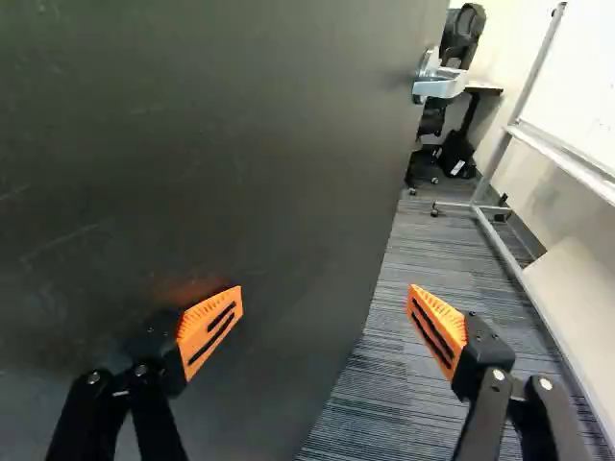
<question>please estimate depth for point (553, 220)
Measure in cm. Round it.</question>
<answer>132</answer>
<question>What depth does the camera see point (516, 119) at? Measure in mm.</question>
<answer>1301</answer>
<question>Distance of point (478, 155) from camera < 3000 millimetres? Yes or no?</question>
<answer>yes</answer>
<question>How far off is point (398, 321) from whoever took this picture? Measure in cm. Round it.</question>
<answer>111</answer>
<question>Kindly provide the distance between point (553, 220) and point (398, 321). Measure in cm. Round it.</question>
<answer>115</answer>
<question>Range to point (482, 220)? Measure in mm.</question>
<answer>1568</answer>
